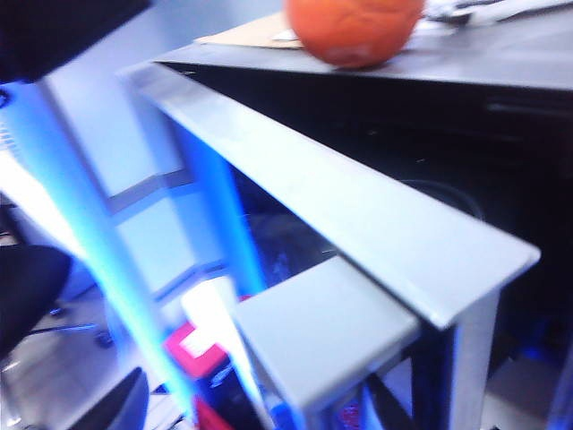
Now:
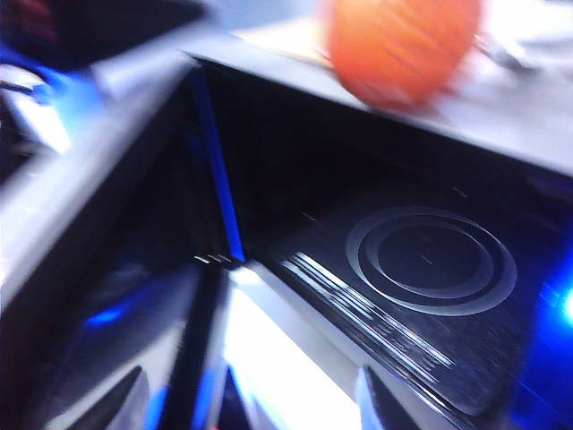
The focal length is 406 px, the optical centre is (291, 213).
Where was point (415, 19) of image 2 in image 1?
out of view
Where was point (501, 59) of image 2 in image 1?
[441, 16]
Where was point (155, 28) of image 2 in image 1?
moved
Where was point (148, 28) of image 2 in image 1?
moved
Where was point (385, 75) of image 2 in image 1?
[352, 36]
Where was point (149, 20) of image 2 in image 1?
moved
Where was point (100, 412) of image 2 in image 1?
on the gripper
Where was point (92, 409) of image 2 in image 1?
on the gripper
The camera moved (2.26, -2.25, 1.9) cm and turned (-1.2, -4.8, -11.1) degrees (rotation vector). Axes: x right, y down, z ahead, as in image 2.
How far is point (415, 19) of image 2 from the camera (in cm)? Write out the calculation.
Same point in image 1: out of view, so can't triangulate
Depth by eye ≈ 16.4 cm
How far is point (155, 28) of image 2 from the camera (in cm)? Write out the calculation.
Same point in image 1: it moved, so can't triangulate
Depth by eye ≈ 22.8 cm
